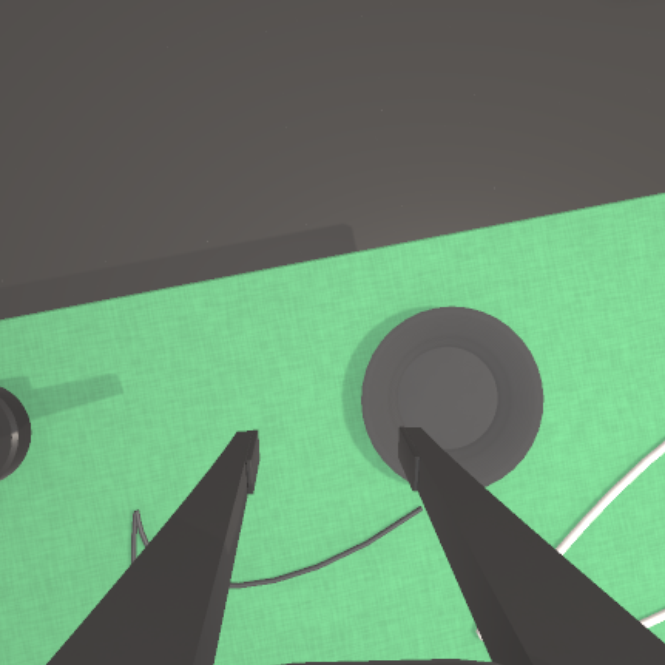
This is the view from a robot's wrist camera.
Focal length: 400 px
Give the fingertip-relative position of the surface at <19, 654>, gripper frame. 10 inches to the left, 10 inches down, 4 inches forward
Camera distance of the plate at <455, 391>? 14 inches
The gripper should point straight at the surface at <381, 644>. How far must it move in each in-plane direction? 2 inches to the right, 11 inches down
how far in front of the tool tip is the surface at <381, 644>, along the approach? 5 inches
